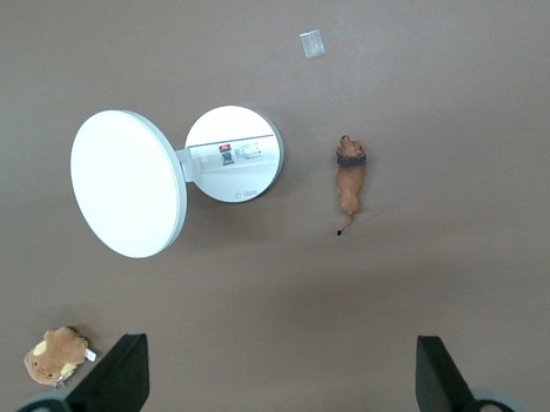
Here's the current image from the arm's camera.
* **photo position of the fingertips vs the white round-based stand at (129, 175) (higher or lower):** lower
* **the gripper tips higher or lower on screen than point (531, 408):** higher
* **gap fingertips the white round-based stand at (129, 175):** 22.7 centimetres
